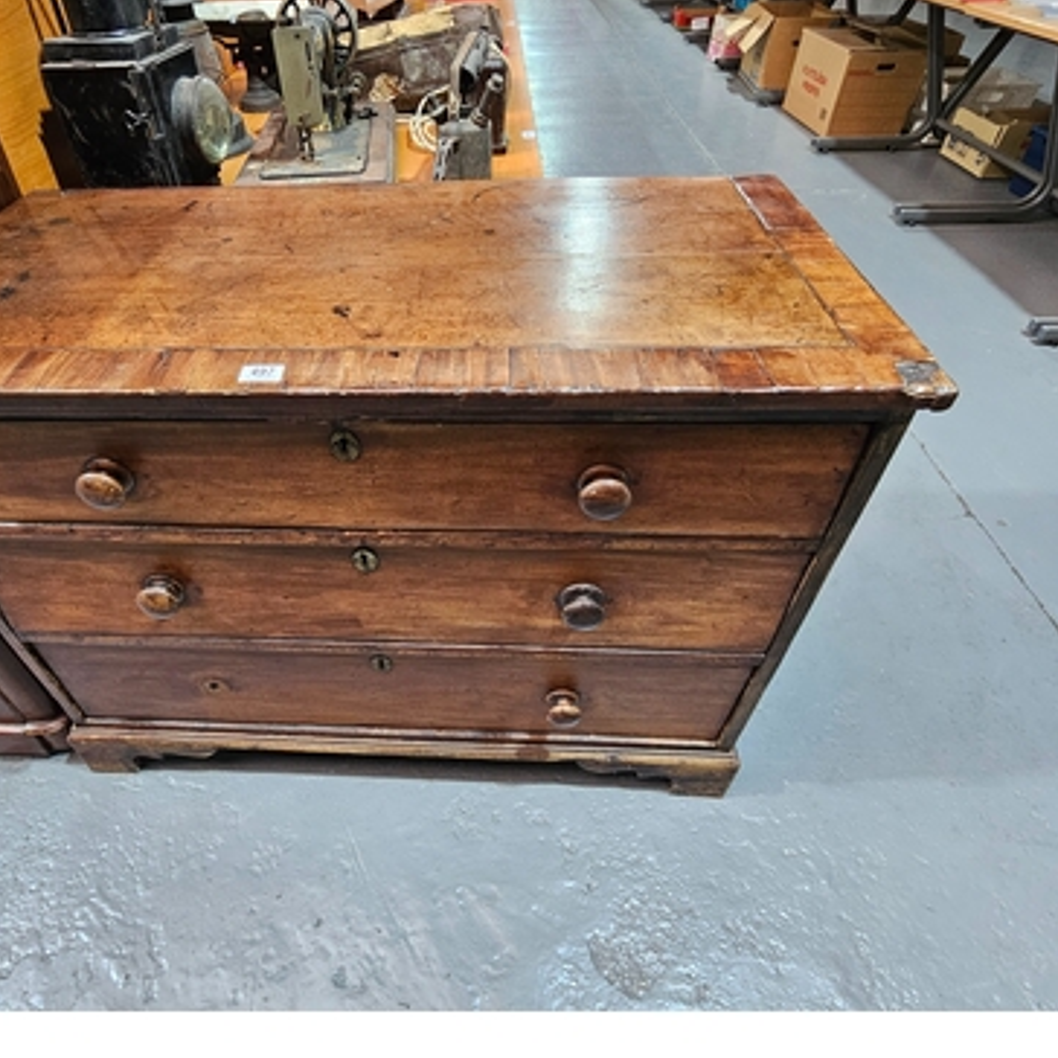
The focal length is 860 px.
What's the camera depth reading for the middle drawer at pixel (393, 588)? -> It's about 93.2cm away.
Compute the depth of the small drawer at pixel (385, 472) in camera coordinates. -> Around 81.3cm.
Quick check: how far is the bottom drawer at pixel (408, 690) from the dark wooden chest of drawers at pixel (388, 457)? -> roughly 39.7cm
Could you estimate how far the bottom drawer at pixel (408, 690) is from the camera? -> Around 107.5cm.
